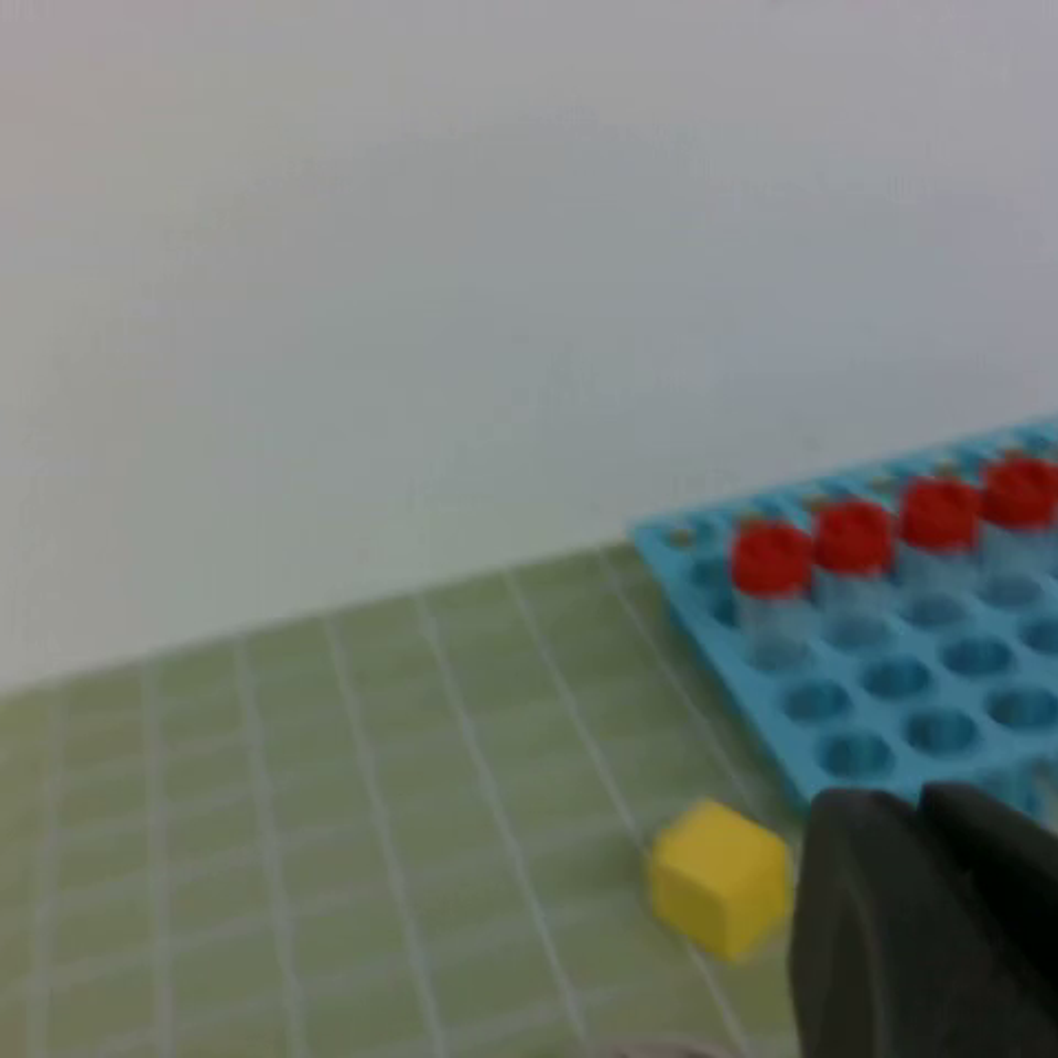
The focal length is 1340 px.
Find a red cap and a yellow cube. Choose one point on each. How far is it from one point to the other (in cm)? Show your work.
Red cap: pixel (768, 552), depth ~ 50.9 cm
Yellow cube: pixel (719, 869), depth ~ 46.5 cm
Difference in the image plane ~ 11.3 cm
Depth difference = 50.9 - 46.5 = 4.4 cm
Distance = sqrt(difference in the image plane**2 + depth difference**2) = sqrt(11.3**2 + 4.4**2) = 12.1 cm
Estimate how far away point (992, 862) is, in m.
0.097
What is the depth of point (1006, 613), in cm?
52.7
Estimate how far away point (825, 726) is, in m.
0.496
